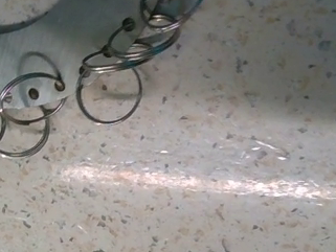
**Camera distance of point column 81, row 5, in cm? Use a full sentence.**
Along the camera's viewing axis, point column 81, row 5 is 13.6 centimeters out.

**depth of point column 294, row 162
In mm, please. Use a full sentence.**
From where the picture was taken, point column 294, row 162 is about 135 millimeters away.

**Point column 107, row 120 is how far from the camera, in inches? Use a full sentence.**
Along the camera's viewing axis, point column 107, row 120 is 5.9 inches out.

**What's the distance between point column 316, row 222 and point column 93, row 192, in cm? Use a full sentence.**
In the real scene, point column 316, row 222 and point column 93, row 192 are separated by 8.4 centimeters, point to point.

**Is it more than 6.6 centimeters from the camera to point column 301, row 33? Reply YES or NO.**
YES

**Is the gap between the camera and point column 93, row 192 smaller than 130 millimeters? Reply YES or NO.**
NO

